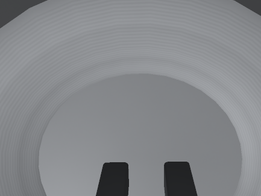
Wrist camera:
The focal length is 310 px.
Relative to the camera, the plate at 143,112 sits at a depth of 0.132 meters.
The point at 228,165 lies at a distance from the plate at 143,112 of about 0.047 meters.
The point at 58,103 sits 0.131 meters from the camera.
